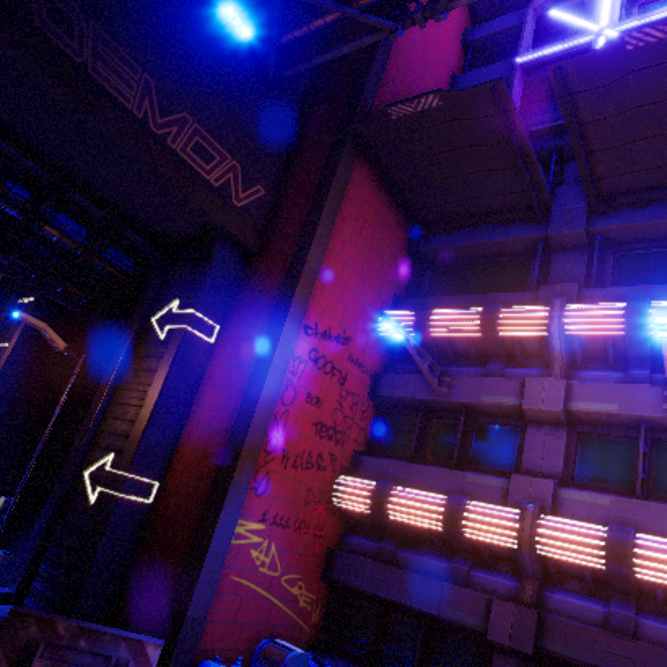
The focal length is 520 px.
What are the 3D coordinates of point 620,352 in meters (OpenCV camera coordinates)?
(6.30, 0.42, 11.19)

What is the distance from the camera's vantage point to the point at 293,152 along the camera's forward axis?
14.8 m

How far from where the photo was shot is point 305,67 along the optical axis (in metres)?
13.6

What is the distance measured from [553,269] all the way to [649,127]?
3.77m

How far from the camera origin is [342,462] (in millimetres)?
13205

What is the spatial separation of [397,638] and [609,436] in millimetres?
6507

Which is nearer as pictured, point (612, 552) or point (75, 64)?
point (612, 552)

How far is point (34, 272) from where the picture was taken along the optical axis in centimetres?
1420

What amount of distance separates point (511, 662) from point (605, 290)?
8.13m

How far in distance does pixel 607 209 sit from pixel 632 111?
2590 mm

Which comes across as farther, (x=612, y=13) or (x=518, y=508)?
(x=612, y=13)

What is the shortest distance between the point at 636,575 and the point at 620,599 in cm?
91

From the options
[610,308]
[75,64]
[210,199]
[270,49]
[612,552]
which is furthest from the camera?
[270,49]

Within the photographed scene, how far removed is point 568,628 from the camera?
30.5ft

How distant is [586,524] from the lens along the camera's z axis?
9481 mm

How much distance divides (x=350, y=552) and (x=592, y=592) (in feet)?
18.1

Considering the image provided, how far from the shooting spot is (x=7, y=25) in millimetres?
8931

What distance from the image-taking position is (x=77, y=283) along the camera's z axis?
14.9 m

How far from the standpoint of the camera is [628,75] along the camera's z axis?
9.82 m

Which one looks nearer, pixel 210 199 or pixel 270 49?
pixel 210 199

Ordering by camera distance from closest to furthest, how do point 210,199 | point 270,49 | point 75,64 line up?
1. point 75,64
2. point 210,199
3. point 270,49

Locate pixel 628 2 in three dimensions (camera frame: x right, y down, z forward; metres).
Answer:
(9.16, -10.24, 15.99)

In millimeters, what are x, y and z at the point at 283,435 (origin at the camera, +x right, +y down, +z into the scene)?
(-1081, 2258, 11530)
